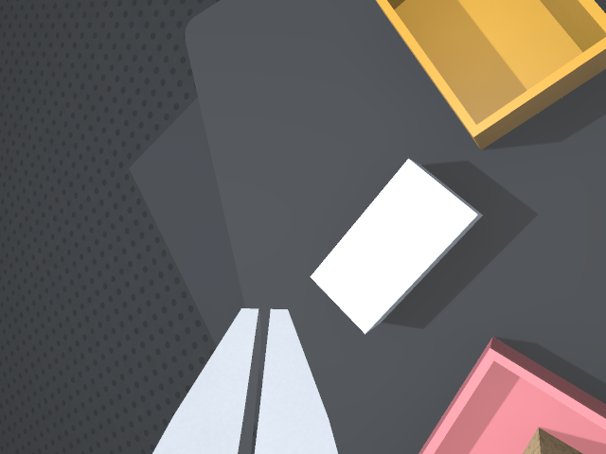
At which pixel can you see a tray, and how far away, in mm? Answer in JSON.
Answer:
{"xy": [502, 54], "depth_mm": 221}

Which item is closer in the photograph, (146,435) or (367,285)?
(367,285)

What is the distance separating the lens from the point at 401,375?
251mm

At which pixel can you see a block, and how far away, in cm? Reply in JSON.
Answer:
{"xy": [394, 245], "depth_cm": 22.1}

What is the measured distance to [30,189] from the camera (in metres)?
1.946

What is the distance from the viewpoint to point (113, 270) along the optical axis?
5.586 ft

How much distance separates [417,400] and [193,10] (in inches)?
62.10

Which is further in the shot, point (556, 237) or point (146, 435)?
point (146, 435)

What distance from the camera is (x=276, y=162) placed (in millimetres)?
288

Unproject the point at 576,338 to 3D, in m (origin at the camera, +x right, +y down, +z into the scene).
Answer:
(0.135, 0.055, 0.211)

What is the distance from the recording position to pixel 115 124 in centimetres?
168.1

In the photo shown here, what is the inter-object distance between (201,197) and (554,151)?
0.229 meters

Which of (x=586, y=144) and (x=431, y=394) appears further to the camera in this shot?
(x=431, y=394)

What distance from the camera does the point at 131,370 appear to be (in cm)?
166.5

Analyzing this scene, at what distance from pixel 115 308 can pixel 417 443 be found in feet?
5.512

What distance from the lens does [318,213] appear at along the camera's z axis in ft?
0.899

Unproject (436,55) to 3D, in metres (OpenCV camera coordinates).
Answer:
(0.074, -0.095, 0.236)

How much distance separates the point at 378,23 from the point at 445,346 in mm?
193

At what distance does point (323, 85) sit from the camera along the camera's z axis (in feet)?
0.889
